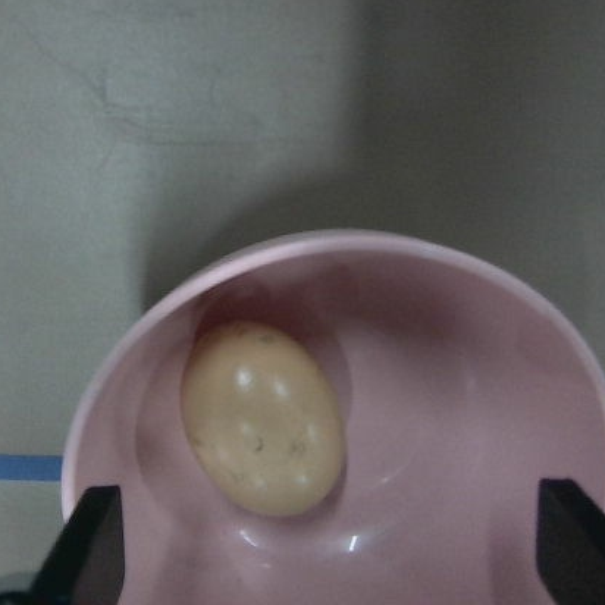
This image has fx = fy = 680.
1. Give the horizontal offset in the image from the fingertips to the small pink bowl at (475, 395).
right by 4.7 centimeters
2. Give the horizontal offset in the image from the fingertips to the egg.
left by 1.5 centimeters
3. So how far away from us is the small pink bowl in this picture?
approx. 19.9 centimeters
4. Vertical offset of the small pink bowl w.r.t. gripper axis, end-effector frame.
up by 1.2 centimeters
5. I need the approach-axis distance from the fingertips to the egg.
approx. 1.9 centimeters
